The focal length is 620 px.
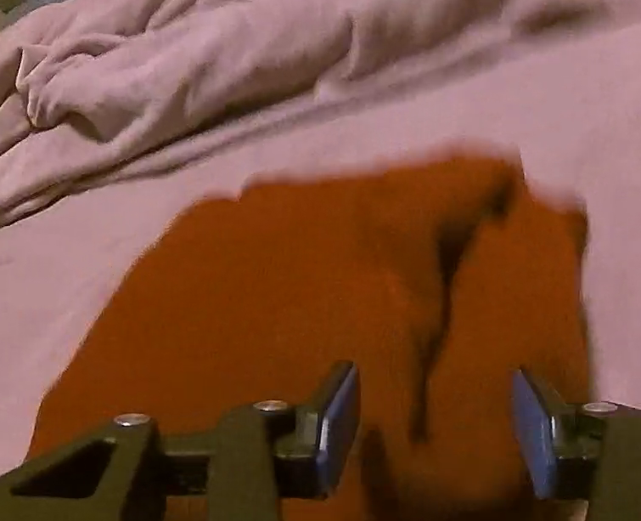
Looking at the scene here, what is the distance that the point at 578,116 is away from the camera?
0.384 meters

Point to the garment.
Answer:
(298, 302)

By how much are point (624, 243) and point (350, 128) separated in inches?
11.53

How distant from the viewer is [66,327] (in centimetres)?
46.4

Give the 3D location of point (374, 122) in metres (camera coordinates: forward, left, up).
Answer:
(0.513, -0.044, 0.113)

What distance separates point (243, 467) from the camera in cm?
8.2

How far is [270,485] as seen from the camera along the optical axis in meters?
0.076

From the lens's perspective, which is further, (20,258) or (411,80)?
(20,258)

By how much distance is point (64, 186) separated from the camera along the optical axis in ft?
2.377

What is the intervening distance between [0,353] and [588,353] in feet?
1.473

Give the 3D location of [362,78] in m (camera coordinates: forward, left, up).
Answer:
(0.566, -0.036, 0.167)

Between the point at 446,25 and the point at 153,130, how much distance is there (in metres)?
0.322

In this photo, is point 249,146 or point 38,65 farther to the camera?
point 38,65

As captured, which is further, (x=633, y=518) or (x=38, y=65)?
(x=38, y=65)

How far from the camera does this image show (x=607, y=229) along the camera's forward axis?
0.289 m

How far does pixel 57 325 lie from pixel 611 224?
404 mm

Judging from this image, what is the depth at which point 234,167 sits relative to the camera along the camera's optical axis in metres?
0.562

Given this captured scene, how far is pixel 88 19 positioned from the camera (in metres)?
0.912
